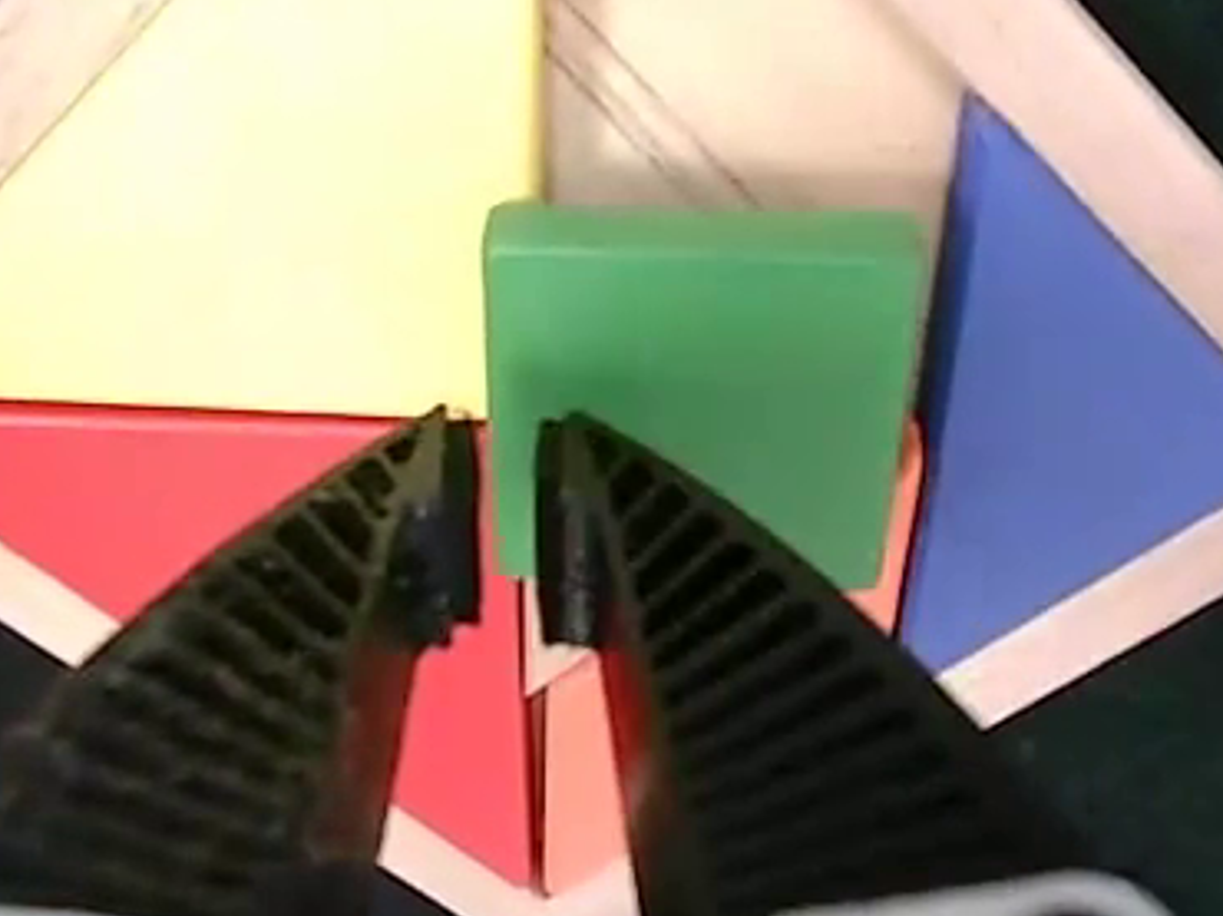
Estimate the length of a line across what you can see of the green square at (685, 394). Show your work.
True size ≈ 3.5 cm
Edges: (489, 389), (906, 401)
Size in the image = sqrt((906 - 489)^2 + (401 - 389)^2) = 417 px
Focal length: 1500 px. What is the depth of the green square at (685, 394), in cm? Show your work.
Depth = focal length * true size / size in the image = 1500 * 3.5 / 417 = 12.6 cm
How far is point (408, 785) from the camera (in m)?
0.169
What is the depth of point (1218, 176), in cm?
12.7
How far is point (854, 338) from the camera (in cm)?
12.2
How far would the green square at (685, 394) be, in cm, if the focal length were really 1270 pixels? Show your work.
Depth = focal length * true size / size in the image = 1270 * 3.5 / 417 = 10.7 cm
